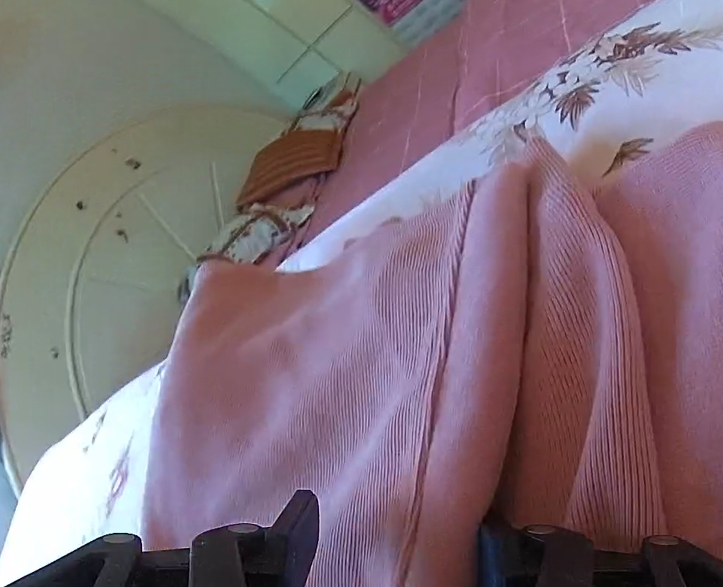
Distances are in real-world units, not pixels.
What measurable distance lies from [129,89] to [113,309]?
0.953 m

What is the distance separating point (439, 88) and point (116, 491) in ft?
3.930

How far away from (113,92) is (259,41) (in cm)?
74.8

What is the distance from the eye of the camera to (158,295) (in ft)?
5.198

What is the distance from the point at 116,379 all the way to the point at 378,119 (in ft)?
3.404

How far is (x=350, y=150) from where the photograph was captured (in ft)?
5.401

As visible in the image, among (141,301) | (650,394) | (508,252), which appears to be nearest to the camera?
(650,394)

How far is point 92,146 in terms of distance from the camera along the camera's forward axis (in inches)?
65.54

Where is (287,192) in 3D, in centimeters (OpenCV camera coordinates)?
(-22.9, -31.3, 171.3)

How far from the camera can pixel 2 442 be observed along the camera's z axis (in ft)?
3.615

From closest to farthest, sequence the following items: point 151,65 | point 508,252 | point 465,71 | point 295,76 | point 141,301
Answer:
point 508,252
point 465,71
point 141,301
point 151,65
point 295,76

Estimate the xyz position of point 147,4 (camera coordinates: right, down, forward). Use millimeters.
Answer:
(-967, -1336, 2190)

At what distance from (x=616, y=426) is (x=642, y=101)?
5.79 inches

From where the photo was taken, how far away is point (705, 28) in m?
0.189

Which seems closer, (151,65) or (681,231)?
(681,231)

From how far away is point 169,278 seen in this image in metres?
1.636

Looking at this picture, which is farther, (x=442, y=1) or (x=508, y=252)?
(x=442, y=1)

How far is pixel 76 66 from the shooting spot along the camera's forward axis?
1.797 meters

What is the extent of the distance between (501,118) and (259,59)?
2387mm

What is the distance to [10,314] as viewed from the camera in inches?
49.39

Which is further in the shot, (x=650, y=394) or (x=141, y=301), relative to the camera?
(x=141, y=301)

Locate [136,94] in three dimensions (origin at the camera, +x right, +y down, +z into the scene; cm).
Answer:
(-85.0, -77.7, 193.4)

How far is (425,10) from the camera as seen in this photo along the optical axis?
2132 mm
